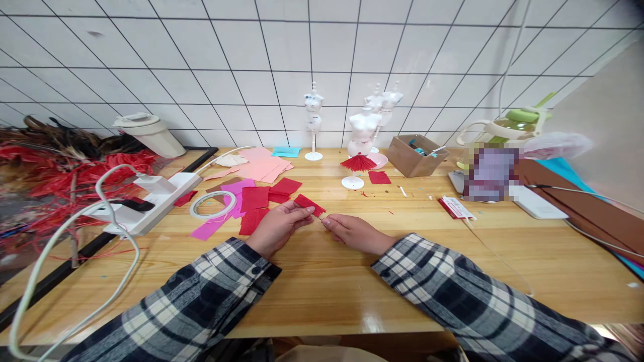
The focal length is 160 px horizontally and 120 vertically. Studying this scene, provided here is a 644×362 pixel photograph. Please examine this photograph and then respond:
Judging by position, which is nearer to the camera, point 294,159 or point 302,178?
point 302,178

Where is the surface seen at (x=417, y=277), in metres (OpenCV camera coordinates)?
(0.119, 0.167, 0.209)

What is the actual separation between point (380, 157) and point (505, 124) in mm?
302

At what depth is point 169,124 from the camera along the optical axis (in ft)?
1.646

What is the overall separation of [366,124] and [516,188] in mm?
408

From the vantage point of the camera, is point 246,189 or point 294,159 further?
point 294,159

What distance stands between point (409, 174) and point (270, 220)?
15.93 inches

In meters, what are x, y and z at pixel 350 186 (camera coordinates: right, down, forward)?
(0.062, 0.010, 0.432)

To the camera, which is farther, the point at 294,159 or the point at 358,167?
the point at 294,159

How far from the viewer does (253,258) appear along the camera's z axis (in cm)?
22.4

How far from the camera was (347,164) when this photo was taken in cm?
35.9

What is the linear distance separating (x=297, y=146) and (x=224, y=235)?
1.456ft

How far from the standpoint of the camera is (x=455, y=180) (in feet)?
1.485

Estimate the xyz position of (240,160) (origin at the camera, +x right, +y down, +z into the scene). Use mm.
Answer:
(-279, -95, 500)

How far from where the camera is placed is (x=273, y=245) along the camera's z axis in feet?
0.819

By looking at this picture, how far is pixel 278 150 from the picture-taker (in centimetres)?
56.1

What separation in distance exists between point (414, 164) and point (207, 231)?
20.93 inches

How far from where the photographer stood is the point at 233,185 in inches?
16.33

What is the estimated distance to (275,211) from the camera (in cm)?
28.5

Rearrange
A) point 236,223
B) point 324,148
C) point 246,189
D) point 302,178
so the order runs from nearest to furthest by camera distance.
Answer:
point 236,223, point 246,189, point 302,178, point 324,148

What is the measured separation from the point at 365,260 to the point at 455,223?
0.235m

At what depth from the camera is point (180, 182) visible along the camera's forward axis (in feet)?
1.281

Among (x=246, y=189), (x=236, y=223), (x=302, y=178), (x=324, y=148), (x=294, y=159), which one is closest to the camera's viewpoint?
(x=236, y=223)
